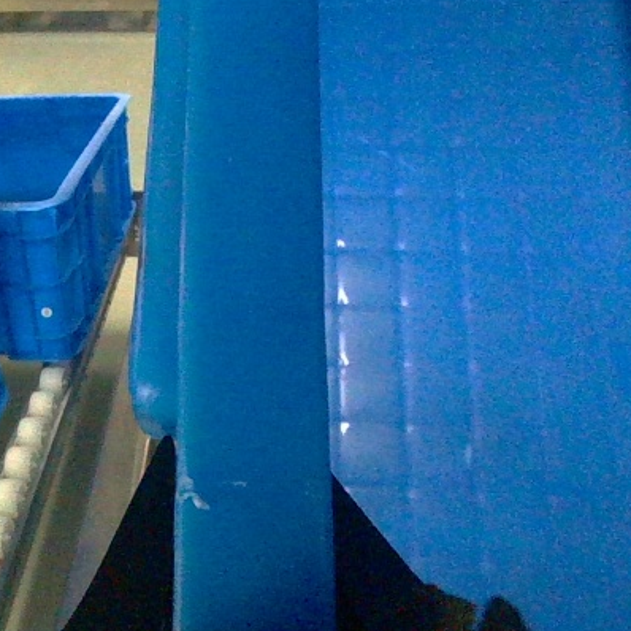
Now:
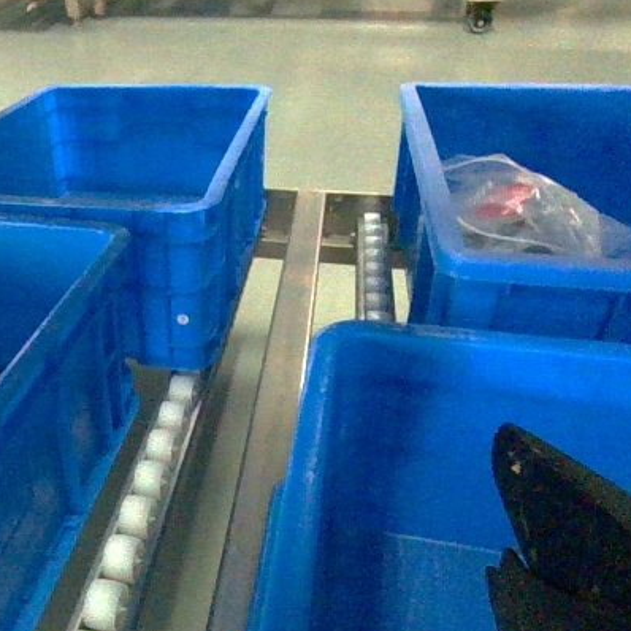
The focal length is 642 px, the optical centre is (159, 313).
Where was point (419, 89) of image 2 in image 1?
hidden
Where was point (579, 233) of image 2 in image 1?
hidden
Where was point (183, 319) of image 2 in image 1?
[46, 312]
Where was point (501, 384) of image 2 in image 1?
hidden
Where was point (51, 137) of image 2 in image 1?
out of view
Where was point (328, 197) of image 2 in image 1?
hidden
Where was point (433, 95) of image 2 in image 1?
hidden
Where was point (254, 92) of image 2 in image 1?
[114, 99]
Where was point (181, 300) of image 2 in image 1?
[43, 294]
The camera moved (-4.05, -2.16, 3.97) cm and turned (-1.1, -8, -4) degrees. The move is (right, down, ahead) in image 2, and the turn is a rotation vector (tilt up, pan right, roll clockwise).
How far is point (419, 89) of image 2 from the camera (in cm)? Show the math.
Same point in image 1: hidden, so can't triangulate
Depth ~ 79.0 cm
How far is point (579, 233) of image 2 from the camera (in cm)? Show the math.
Same point in image 1: hidden, so can't triangulate
Depth ~ 55.5 cm
